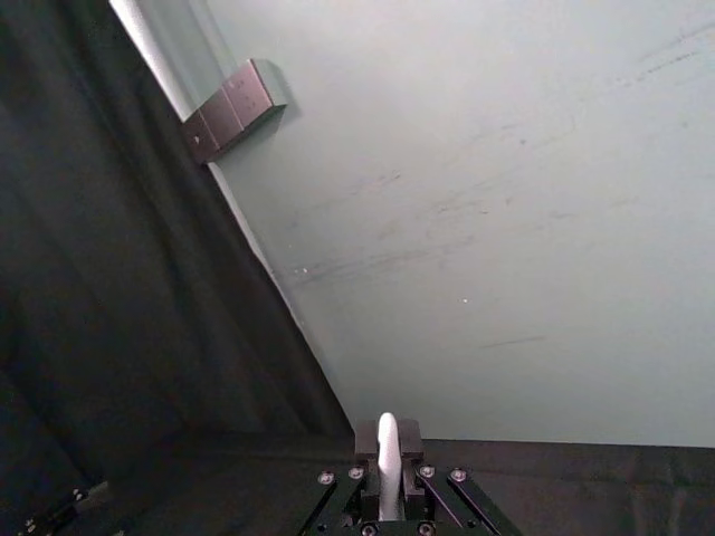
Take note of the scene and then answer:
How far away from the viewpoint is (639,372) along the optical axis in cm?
64.5

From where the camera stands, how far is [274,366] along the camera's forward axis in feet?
3.258

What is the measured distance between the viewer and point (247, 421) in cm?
97.6

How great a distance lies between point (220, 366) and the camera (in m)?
0.959

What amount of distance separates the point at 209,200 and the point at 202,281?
176mm

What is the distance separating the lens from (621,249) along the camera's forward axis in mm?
592

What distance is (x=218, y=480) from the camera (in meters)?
0.625

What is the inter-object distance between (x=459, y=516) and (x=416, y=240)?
0.659 metres

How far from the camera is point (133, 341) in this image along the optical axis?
2.908ft

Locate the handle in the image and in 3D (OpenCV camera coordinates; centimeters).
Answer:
(389,463), at (1.1, 6.3, 14.2)

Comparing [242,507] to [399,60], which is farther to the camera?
[399,60]

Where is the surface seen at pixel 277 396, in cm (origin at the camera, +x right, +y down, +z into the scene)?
(-18.0, 29.3, 100.3)

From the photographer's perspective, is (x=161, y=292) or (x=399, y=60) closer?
(x=399, y=60)

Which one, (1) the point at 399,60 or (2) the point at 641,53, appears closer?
(2) the point at 641,53

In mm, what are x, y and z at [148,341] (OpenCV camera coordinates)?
(-429, 149, 901)

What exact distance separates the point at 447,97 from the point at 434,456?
482 millimetres

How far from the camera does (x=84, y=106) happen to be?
2.817 ft

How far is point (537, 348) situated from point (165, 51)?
3.006 ft
